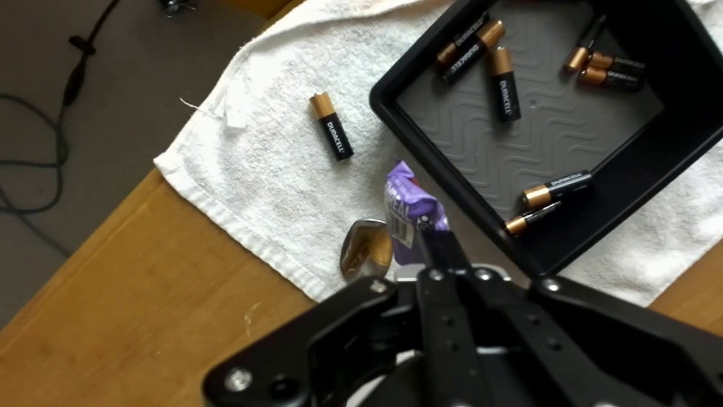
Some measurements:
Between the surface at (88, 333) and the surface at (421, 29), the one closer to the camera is the surface at (421, 29).
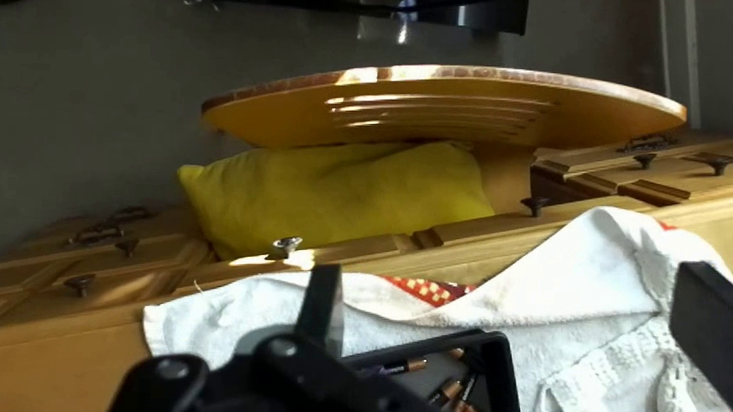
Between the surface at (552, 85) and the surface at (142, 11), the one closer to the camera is the surface at (552, 85).
